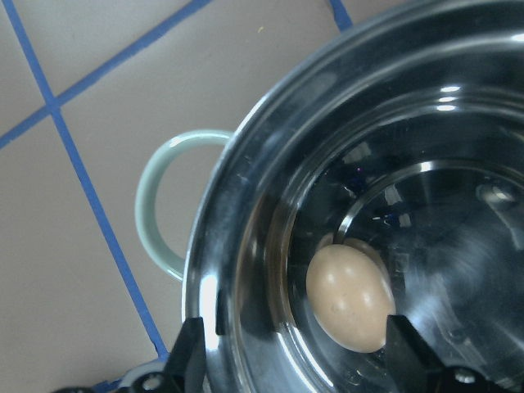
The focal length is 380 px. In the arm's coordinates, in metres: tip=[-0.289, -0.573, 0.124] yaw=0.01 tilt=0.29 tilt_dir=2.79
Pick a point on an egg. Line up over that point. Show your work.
Egg: at (350, 298)
Where the gripper would land: (312, 299)
Error right in the image ≈ 0.021 m
Error up in the image ≈ 0.001 m
Image right, in the arm's axes = (cos(yaw), sin(yaw)) = (cos(0.01), sin(0.01)) = (1.000, 0.010)
Image up, in the arm's axes = (-sin(yaw), cos(yaw)) = (-0.010, 1.000)
Move = error right × image right + error up × image up = 0.021 × (1.000, 0.010) + 0.001 × (-0.010, 1.000) = (0.021, 0.001) m
New position = tip + move = (-0.289, -0.573) + (0.021, 0.001) = (-0.268, -0.572) m
Length of the move = √(0.021² + 0.001²) = 0.021 m
Lined up to begin with (within 0.02 m)? 0.021 ≥ 0.02, so no
